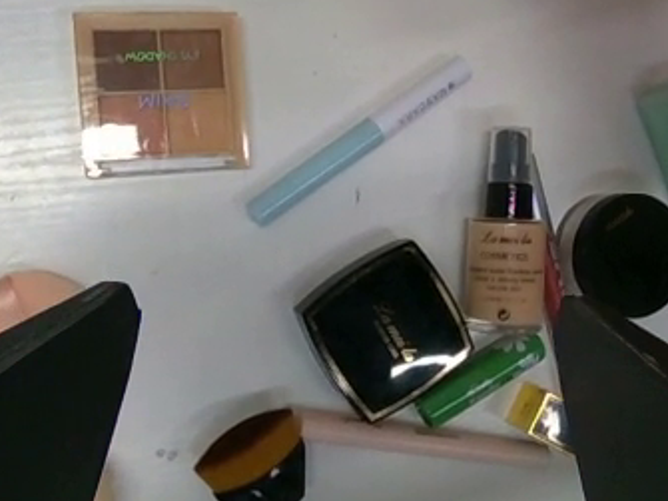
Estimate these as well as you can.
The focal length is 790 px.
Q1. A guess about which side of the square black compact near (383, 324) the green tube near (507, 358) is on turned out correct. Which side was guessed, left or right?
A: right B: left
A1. A: right

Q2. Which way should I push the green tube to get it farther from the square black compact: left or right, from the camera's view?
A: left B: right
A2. B: right

